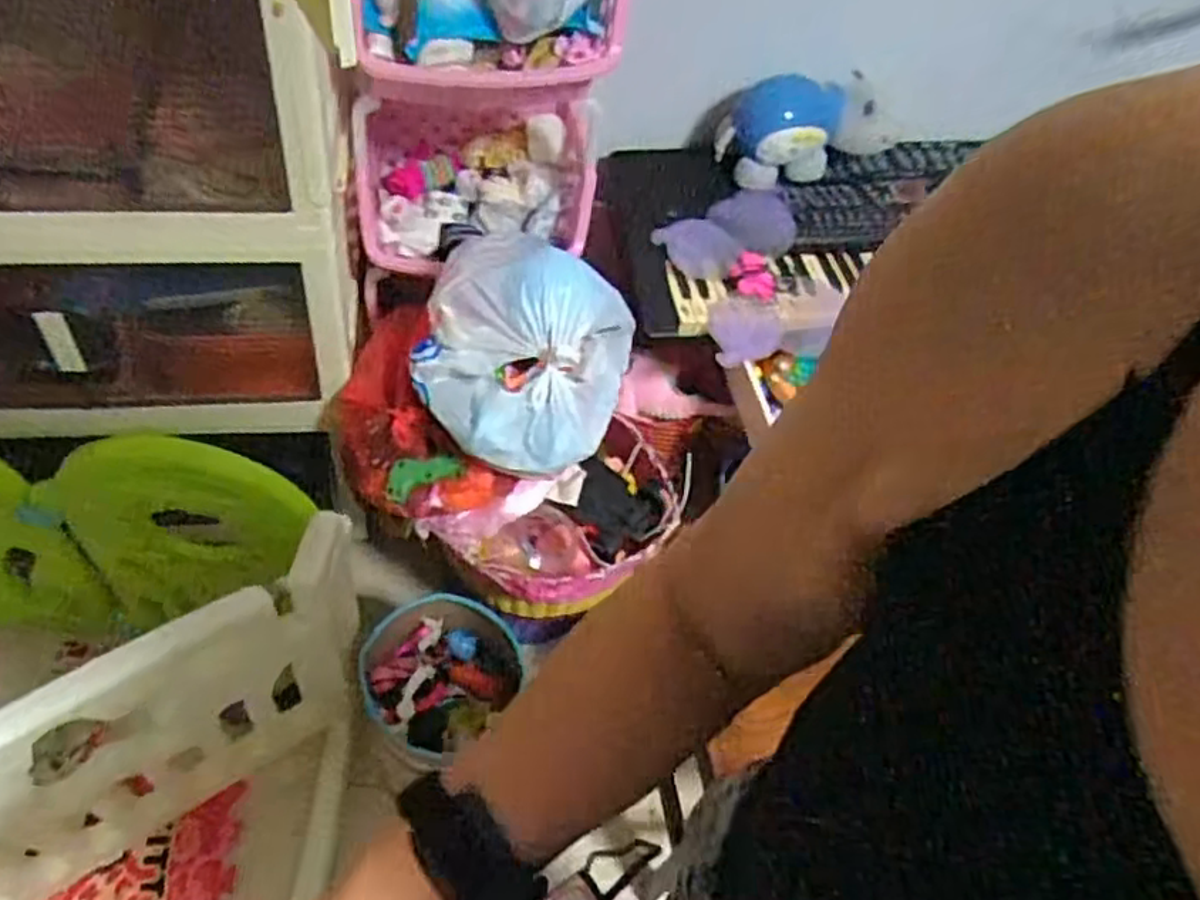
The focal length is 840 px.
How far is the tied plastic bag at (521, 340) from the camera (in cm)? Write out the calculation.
Edge pixels: (558, 246), (486, 464)
True span ≈ 28.4 cm
Span in pixels = √((558 - 486)² + (464 - 246)²) = 230 px
Distance from the camera = focal length · true span / span in pixels = 840 · 28.4 / 230 = 103.7 cm
